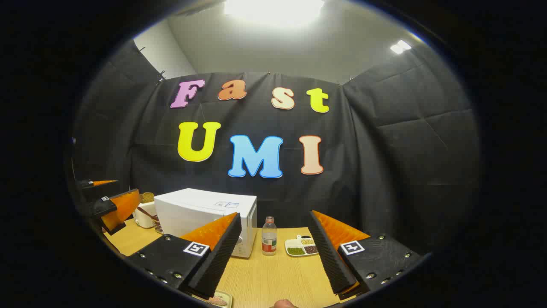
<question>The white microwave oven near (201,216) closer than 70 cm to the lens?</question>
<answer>yes</answer>
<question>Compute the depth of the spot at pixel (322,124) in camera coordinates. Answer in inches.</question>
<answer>Looks like 38.7 in.</answer>
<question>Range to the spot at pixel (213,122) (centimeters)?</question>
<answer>Maybe 90.9 cm.</answer>
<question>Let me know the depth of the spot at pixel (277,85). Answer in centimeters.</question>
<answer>Looks like 103.2 cm.</answer>
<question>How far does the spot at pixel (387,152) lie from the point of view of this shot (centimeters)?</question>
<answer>It's about 57.7 cm away.</answer>
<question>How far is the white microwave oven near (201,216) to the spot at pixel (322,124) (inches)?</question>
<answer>That's roughly 39.7 in.</answer>
